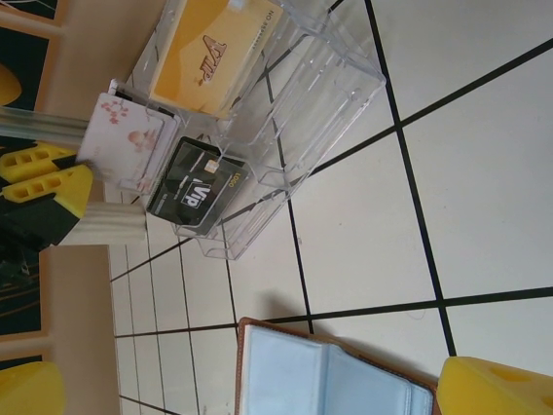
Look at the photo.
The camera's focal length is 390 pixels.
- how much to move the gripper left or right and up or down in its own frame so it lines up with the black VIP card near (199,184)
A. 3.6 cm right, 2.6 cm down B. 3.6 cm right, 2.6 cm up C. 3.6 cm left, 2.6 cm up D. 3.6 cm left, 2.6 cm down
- D
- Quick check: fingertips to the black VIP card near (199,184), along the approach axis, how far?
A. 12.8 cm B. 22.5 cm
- B
